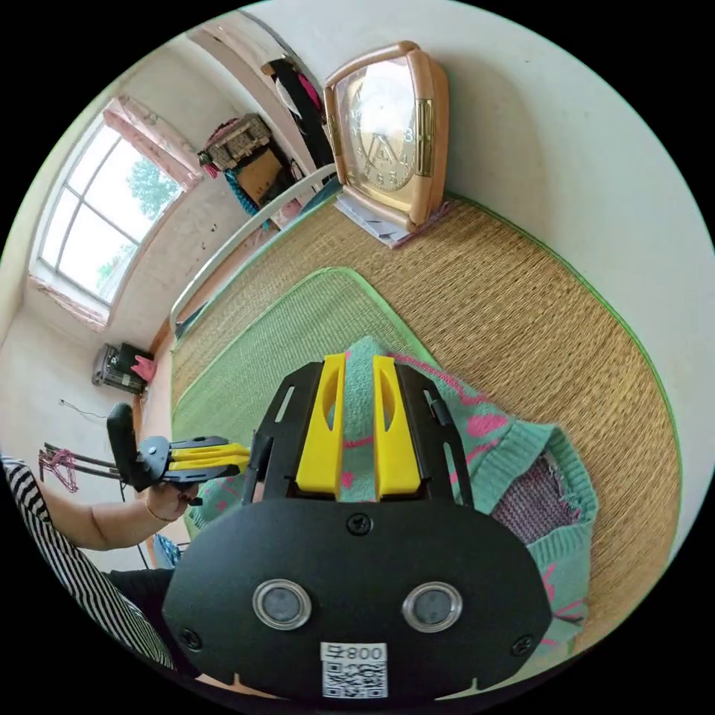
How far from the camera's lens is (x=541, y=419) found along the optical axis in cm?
16.6

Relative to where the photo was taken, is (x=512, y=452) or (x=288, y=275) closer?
(x=512, y=452)

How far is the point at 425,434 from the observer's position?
75 millimetres

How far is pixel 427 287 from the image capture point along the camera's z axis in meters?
0.271

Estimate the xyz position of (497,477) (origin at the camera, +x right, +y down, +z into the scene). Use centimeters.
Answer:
(13.1, 10.8, 15.7)

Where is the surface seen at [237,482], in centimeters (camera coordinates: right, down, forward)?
(-19.7, 18.9, 26.9)

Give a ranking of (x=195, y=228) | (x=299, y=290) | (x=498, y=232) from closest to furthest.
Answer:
(x=498, y=232) → (x=299, y=290) → (x=195, y=228)

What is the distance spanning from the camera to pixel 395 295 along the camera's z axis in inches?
11.35

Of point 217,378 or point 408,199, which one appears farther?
point 217,378

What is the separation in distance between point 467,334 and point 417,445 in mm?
201

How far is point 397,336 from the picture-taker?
26.3 cm

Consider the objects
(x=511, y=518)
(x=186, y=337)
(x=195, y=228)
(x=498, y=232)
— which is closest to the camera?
(x=511, y=518)

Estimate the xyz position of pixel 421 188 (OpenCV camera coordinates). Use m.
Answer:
(0.082, -0.236, 0.217)

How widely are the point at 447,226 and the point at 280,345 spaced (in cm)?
35.4

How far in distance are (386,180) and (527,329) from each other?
1.170 ft

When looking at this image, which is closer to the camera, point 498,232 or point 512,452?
point 512,452

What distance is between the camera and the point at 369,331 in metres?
0.285

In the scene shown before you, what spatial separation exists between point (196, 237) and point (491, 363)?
291.7cm

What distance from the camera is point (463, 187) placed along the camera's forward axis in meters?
0.274

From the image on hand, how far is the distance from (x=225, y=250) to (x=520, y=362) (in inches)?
28.97

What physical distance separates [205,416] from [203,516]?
0.217 metres

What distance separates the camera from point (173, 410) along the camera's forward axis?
461 millimetres

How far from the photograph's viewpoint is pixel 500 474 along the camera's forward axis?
6.15 inches
